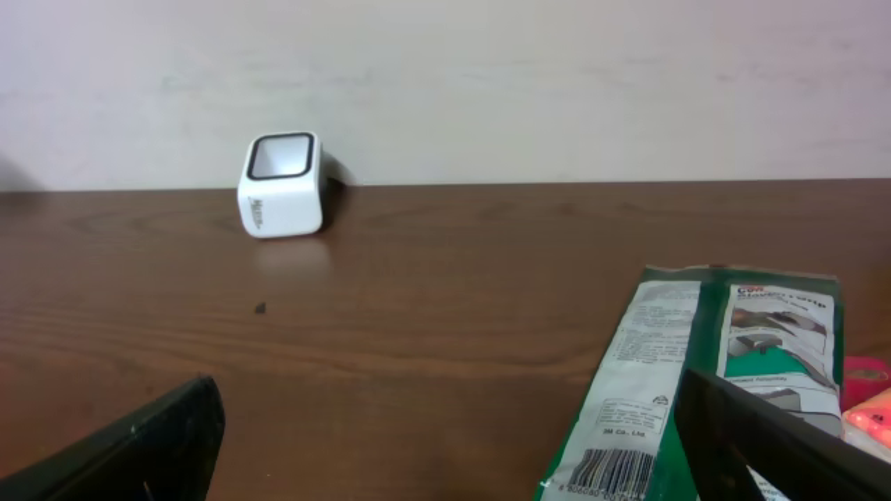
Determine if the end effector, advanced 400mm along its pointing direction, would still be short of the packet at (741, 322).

no

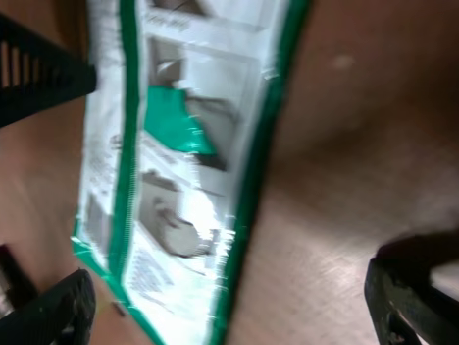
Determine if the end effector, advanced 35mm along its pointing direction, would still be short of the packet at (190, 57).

yes

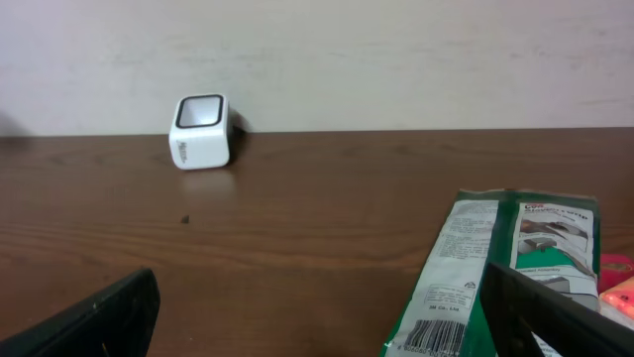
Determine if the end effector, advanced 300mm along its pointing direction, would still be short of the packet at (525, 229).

no

